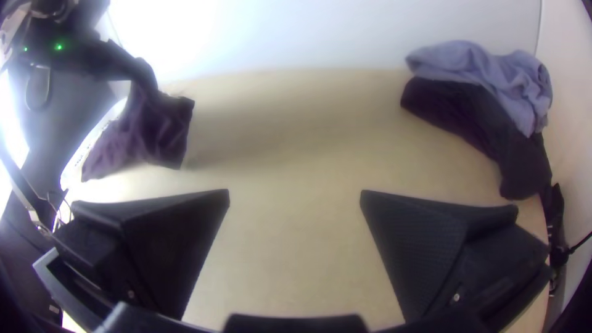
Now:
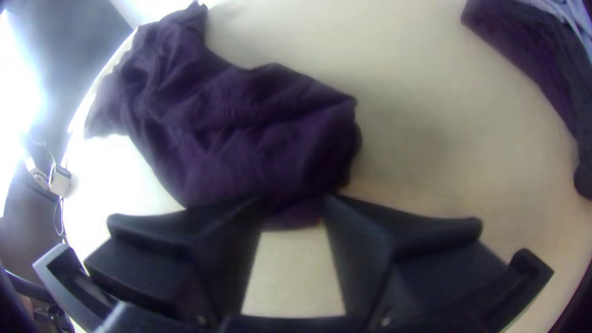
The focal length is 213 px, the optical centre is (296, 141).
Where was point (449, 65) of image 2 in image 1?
[388, 147]
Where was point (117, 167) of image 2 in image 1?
hidden
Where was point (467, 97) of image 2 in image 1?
[400, 166]
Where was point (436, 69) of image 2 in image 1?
[379, 152]
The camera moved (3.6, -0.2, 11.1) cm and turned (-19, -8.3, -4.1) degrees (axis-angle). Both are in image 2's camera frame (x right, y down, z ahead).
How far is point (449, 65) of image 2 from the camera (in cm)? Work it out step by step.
In image 1: (388, 147)
Lens distortion: too large to triangulate
Depth ≈ 15.7 cm
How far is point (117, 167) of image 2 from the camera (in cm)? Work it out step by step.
In image 1: hidden, so can't triangulate
Depth ≈ 22.3 cm
